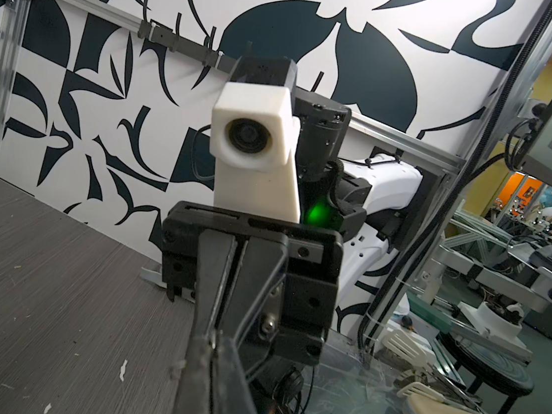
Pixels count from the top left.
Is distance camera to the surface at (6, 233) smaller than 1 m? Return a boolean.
true
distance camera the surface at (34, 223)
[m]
I'd say 0.637 m.
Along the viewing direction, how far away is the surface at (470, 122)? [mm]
735 mm or so.
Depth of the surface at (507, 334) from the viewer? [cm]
Around 125.8 cm.
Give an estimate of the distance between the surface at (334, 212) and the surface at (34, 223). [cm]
approx 66.0 cm
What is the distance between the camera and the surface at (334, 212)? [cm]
I'd say 29.2 cm.
